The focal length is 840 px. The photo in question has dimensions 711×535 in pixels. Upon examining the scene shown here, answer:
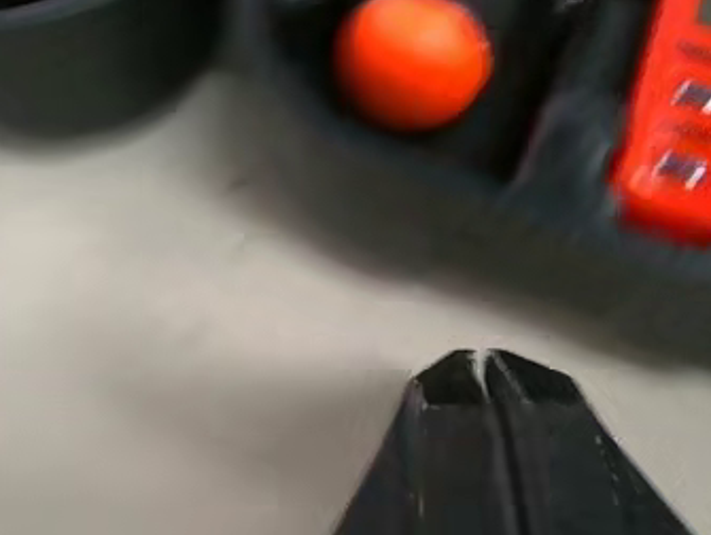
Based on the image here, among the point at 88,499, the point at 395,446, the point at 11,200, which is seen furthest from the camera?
the point at 11,200

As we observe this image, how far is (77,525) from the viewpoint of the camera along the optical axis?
9.6 centimetres

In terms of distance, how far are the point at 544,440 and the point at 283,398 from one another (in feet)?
0.129

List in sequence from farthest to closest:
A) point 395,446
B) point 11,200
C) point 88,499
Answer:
point 11,200 → point 88,499 → point 395,446

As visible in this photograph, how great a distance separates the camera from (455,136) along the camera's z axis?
0.117m

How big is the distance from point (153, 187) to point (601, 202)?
6.1cm

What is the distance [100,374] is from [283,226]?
1.23 inches

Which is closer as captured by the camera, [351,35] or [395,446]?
[395,446]

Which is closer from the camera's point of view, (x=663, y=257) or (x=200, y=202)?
(x=663, y=257)

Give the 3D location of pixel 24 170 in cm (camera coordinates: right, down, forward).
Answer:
(-4.6, -1.3, 12.1)

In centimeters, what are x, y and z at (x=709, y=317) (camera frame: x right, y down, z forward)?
(4.4, 0.6, 10.1)

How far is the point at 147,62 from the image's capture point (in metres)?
0.120

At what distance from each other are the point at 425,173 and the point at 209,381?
3.7 centimetres

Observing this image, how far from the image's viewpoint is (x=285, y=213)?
118mm

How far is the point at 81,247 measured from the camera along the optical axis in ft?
0.376

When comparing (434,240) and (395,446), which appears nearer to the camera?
(395,446)

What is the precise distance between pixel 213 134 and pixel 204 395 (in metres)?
0.041

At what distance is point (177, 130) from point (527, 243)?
0.055 meters

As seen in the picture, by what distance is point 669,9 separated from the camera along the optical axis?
4.83 inches

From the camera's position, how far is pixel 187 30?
4.80 inches

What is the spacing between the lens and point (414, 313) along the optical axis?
11.1 cm

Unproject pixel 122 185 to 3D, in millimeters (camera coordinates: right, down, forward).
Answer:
(-32, -11, 120)

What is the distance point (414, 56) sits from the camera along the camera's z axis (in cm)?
11.3
